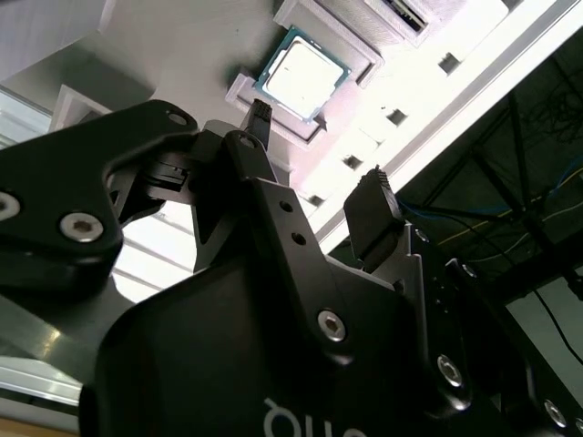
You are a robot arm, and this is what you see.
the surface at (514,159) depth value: 1177 millimetres.
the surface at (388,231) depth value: 133 millimetres.
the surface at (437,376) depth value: 72 millimetres.
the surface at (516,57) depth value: 197 millimetres.
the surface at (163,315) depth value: 62 millimetres.
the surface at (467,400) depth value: 73 millimetres.
